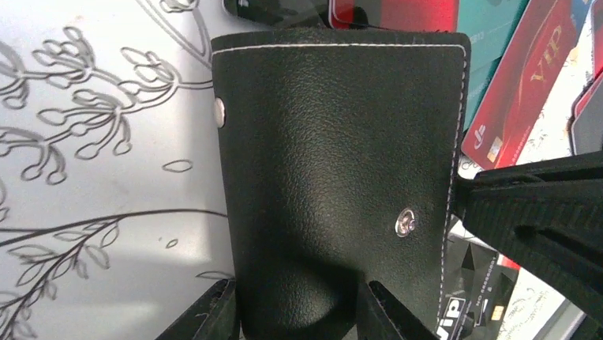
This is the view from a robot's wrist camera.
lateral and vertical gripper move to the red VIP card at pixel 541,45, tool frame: 11 centimetres right, 6 centimetres up
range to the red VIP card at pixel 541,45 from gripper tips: 16 centimetres
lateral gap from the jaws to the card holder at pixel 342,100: 1 centimetre right
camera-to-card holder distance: 8 centimetres
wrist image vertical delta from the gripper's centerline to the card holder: 5 centimetres up
